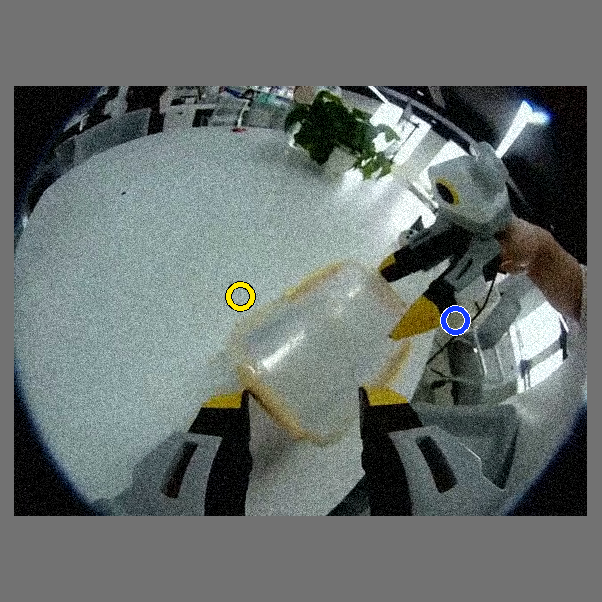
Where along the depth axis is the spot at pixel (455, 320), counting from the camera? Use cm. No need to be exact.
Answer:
202
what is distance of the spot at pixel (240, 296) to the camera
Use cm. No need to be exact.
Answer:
21
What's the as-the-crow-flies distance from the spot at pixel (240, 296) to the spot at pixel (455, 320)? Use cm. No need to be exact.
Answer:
283
